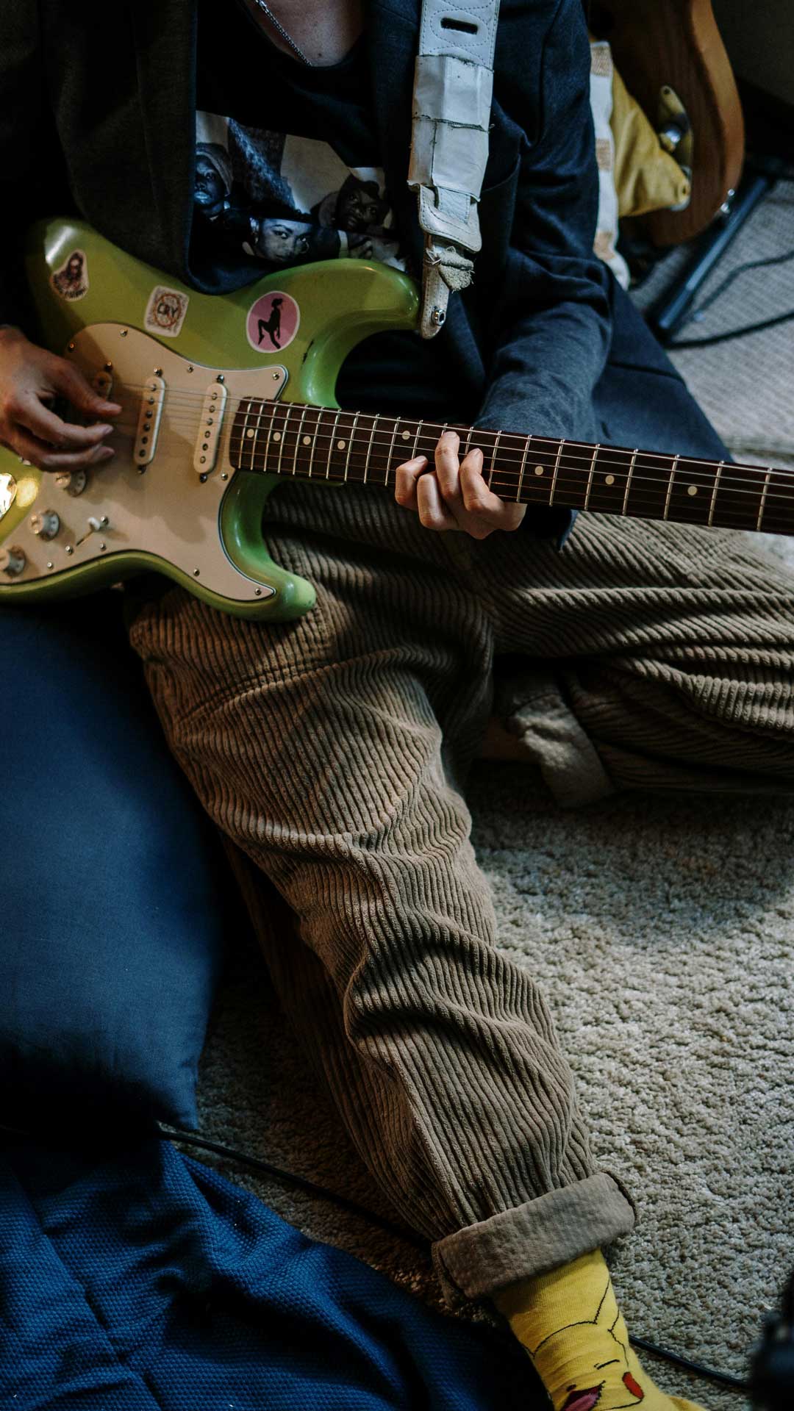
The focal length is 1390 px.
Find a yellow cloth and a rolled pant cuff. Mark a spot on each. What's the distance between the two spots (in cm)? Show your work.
Yellow cloth: at (642, 159), depth ≈ 157.9 cm
Rolled pant cuff: at (531, 1237), depth ≈ 103.3 cm
Gap across the image ≈ 103.5 cm
Depth gap = 157.9 − 103.3 = 54.6 cm
Total distance = √(gap across the image² + depth gap²) = √(103.5² + 54.6²) = 117.0 cm
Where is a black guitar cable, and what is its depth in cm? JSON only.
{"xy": [423, 1246], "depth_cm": 116.7}
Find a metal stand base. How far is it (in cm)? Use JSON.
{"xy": [711, 248], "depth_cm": 178.7}
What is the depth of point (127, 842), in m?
1.214
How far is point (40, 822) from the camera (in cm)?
119.2
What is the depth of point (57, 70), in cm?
120.1
